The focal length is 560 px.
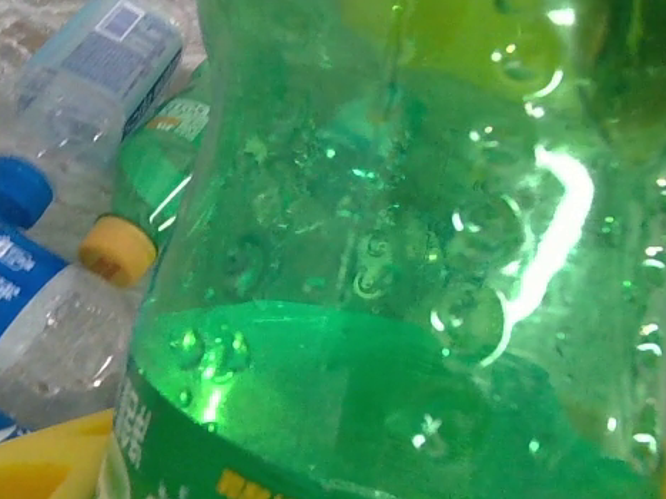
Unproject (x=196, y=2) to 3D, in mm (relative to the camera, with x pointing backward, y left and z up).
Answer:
(-417, 105, 190)

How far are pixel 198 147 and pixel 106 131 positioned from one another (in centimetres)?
4.5

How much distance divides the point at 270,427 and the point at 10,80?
0.343m

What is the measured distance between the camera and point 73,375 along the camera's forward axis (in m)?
0.205

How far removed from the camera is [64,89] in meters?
0.254

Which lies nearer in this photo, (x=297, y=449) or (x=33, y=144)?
(x=297, y=449)

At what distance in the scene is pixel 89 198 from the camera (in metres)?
0.293

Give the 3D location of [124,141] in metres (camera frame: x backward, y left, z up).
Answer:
(-0.267, 0.101, 0.052)

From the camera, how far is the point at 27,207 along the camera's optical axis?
0.238 m

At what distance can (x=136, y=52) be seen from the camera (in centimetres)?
28.5

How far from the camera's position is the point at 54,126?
0.815 ft

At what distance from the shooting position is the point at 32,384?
0.200m

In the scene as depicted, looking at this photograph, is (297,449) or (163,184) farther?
(163,184)

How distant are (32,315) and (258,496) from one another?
19.3 centimetres

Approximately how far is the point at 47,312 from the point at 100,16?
16.9cm

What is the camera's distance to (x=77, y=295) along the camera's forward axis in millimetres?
210

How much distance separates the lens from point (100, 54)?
0.894 feet

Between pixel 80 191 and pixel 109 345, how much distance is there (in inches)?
4.59

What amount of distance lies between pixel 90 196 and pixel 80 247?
0.064 m

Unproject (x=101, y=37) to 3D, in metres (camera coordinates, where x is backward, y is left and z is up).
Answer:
(-0.278, 0.118, 0.108)

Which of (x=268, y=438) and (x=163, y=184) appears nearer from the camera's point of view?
(x=268, y=438)
